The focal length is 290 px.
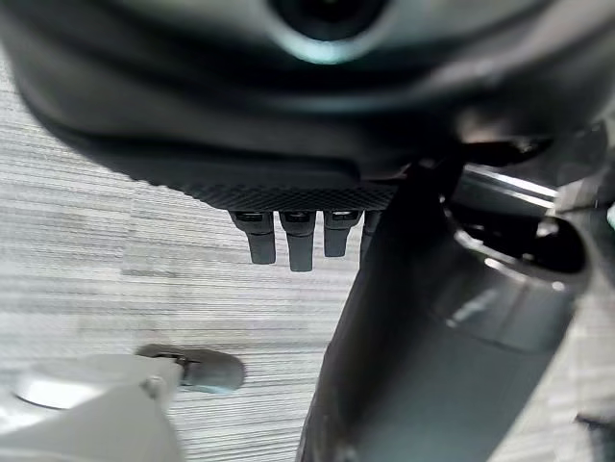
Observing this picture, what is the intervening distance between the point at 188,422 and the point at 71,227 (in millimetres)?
387

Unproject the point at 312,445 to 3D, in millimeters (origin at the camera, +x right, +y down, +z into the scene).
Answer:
(-2, 53, 77)

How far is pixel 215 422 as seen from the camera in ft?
1.75

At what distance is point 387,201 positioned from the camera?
0.261ft

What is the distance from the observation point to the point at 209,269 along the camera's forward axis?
538mm

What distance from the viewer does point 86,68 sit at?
0.04 metres

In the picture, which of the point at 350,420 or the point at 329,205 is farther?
the point at 329,205

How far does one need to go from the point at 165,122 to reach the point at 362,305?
5.1cm

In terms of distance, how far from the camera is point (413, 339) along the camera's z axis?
51mm

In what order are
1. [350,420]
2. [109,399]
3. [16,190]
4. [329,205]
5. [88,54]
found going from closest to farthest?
1. [88,54]
2. [350,420]
3. [329,205]
4. [109,399]
5. [16,190]

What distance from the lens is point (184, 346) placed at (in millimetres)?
517

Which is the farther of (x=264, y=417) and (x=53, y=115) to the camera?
(x=264, y=417)

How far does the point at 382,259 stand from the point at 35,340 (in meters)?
0.63

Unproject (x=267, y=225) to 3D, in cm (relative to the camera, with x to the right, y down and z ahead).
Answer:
(-2.5, -0.8, 13.9)

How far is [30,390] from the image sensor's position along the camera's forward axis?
25.2 centimetres

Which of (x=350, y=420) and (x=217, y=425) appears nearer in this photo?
(x=350, y=420)

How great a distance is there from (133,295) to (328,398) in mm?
541

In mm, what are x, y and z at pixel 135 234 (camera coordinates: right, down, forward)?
(-320, -16, 509)

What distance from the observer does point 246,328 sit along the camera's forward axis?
0.56 meters

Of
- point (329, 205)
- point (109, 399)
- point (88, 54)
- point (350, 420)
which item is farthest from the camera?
point (109, 399)

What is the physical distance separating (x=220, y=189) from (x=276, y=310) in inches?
20.74

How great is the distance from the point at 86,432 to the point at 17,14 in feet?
0.82

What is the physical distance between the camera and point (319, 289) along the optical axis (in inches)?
23.83
